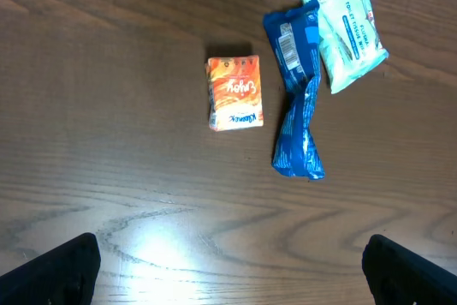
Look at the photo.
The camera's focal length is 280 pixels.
Need the left-right offset of the barcode @ (287, 44) wrt the fingertips. Right: 6.1 cm.
How far forward until the jaws are level with the barcode @ (287, 44)? Approx. 24.0 cm.
